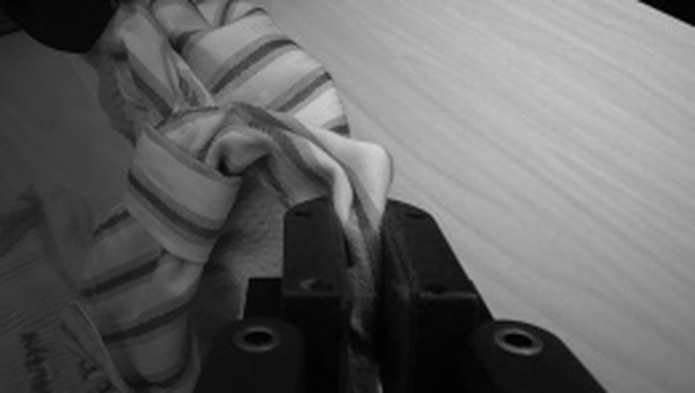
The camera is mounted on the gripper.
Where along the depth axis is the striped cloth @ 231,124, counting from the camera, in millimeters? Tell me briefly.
Roughly 93 mm from the viewpoint.
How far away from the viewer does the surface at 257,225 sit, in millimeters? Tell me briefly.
Around 115 mm.
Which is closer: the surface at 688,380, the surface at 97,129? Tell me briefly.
Looks like the surface at 688,380.
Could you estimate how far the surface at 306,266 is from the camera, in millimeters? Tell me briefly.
Somewhere near 78 mm.
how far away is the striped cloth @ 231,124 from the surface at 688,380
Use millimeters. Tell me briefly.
Somewhere around 188 mm.
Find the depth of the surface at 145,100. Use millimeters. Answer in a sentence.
I'd say 109 mm.
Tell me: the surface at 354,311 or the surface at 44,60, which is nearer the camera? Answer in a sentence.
The surface at 354,311 is closer to the camera.
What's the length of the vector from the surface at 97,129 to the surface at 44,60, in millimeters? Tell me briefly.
Approximately 70 mm.
